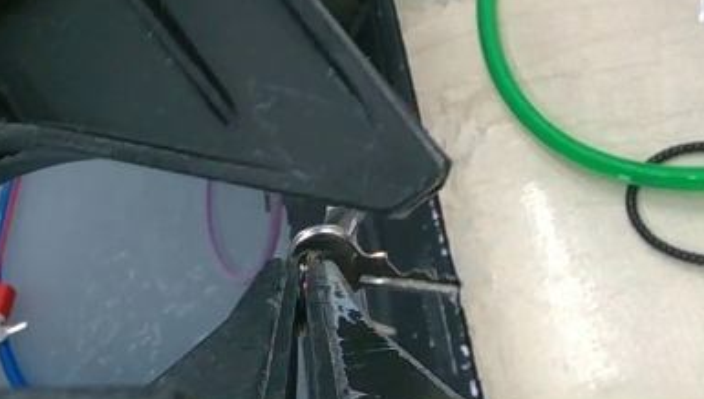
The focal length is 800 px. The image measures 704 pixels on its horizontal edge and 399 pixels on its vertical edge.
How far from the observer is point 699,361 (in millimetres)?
377

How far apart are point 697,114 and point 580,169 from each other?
65mm

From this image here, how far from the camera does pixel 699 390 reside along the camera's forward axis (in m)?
0.38

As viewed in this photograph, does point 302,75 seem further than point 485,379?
No

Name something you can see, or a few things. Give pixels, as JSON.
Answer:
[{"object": "key ring", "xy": [324, 238]}]

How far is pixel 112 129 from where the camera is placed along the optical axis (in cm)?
14.2

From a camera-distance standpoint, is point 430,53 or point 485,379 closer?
point 485,379

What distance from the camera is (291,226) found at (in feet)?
1.78

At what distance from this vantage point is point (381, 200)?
5.37 inches

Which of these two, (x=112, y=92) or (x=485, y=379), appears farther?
(x=485, y=379)

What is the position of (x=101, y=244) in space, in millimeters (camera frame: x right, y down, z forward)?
(-213, 38, 666)

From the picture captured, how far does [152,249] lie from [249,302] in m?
0.53

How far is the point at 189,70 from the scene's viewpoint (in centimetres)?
13.8

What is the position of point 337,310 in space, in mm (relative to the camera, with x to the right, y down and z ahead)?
(-2, 15, 112)

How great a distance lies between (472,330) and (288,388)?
37.5cm

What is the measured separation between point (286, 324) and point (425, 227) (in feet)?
1.25

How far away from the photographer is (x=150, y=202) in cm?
64.3

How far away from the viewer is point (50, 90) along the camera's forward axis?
0.471 feet
